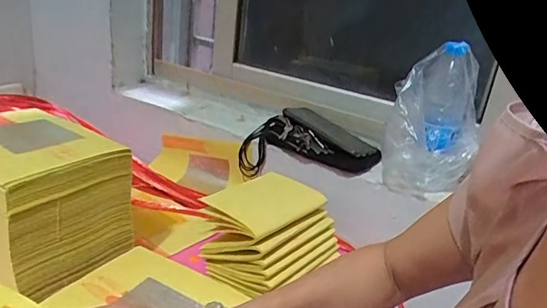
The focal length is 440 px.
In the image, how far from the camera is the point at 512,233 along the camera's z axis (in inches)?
11.15

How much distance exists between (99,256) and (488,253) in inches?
17.91

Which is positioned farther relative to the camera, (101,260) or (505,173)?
(101,260)

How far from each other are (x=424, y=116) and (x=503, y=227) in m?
0.36

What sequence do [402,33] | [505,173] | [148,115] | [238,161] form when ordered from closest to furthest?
[505,173] < [238,161] < [148,115] < [402,33]

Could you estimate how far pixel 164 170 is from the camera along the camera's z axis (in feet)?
2.97

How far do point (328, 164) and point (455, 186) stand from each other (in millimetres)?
197

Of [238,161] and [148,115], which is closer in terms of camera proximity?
[238,161]

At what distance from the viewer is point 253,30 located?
860 millimetres

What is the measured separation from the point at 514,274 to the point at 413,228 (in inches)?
7.60

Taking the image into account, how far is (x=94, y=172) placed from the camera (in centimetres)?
52.5

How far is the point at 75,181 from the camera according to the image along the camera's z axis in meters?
0.51

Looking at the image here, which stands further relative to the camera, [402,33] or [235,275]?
[402,33]

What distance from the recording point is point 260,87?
34.38 inches

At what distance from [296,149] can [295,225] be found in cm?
16.3

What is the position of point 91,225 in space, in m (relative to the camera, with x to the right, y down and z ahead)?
(-0.225, 0.088, 0.544)

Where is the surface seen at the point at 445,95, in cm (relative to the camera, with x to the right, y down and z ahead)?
(24.7, -8.4, 63.3)

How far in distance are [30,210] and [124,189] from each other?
0.12m

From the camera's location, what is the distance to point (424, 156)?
2.033 feet

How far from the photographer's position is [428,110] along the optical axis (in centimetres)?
63.4

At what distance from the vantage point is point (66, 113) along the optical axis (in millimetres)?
816

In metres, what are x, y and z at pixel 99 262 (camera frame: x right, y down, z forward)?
(-0.222, 0.139, 0.563)

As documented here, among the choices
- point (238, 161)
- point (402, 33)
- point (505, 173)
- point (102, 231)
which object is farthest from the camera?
point (402, 33)
